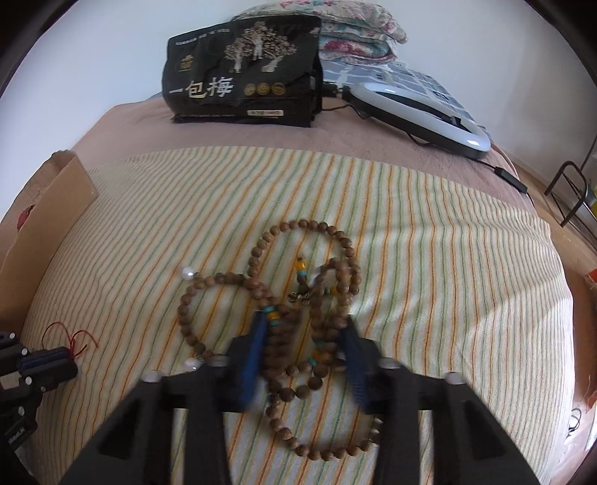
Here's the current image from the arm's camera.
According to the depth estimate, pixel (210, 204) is 166 millimetres from the camera.
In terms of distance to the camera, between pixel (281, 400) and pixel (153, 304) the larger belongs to pixel (153, 304).
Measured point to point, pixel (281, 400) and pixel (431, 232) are 150 millimetres apart.
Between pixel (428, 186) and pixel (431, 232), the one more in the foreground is pixel (431, 232).
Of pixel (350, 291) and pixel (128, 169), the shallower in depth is pixel (350, 291).
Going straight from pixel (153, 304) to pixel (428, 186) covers 241 millimetres.
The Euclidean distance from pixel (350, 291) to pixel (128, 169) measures 285 millimetres.
